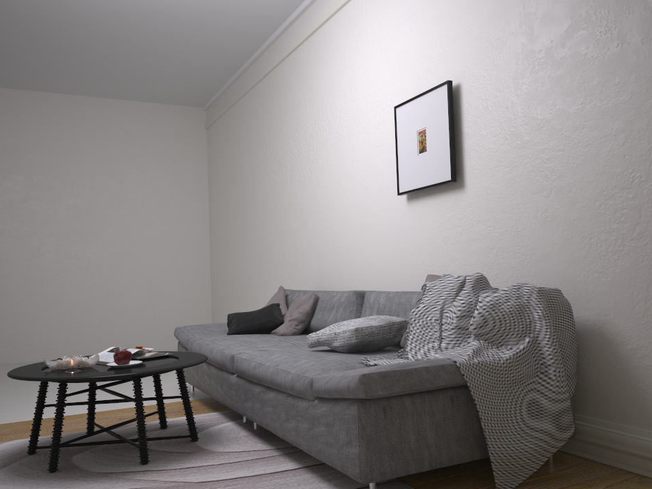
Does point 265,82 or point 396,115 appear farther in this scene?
point 265,82

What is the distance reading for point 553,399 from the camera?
2344 millimetres

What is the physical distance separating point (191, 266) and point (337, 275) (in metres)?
3.81

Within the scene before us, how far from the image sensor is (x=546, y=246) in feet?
9.32

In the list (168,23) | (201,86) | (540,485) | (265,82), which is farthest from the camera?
(201,86)

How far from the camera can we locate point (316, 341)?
3.14m

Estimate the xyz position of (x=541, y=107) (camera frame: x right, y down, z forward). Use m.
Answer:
(1.02, -0.65, 2.87)

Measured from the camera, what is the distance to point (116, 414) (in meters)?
4.02

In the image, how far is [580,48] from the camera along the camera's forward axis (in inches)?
105

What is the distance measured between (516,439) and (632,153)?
1.23 m

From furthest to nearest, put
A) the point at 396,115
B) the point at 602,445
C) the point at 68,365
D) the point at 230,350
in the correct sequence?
1. the point at 396,115
2. the point at 230,350
3. the point at 68,365
4. the point at 602,445

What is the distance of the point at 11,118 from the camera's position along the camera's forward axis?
7.37 m

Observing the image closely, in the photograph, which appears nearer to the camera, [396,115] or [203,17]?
[396,115]

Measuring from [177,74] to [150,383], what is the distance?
3.59 metres

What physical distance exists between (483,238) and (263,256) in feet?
11.4

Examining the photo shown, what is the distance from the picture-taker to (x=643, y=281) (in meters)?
2.38

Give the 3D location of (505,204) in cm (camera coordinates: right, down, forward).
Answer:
(92, -20, 309)

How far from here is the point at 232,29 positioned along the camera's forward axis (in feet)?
19.1

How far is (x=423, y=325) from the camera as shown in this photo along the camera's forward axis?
2.78m

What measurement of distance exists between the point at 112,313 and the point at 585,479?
6.49 m

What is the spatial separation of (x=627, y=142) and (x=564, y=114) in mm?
377

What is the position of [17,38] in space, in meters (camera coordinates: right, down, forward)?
(-2.91, -1.94, 5.91)
